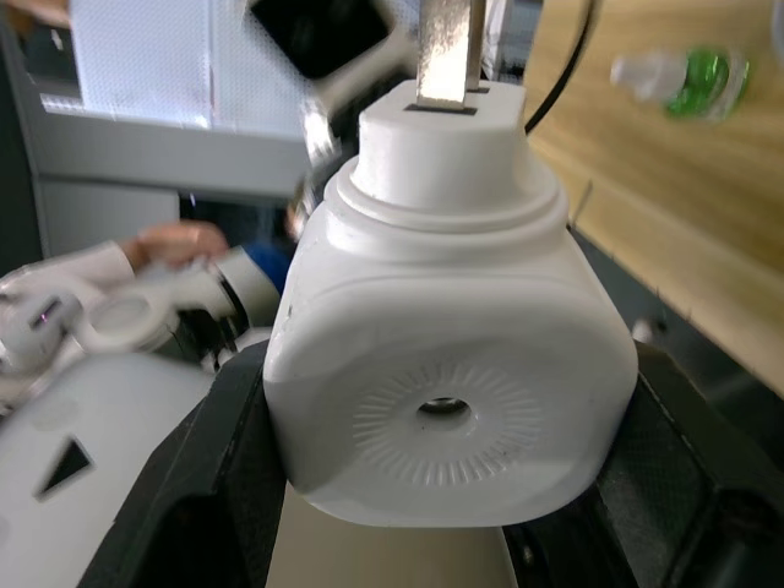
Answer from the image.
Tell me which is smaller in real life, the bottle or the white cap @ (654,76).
The white cap.
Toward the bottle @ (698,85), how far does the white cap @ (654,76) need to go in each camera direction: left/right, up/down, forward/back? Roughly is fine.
Right: 29 mm, down: 5 mm and forward: 1 mm.
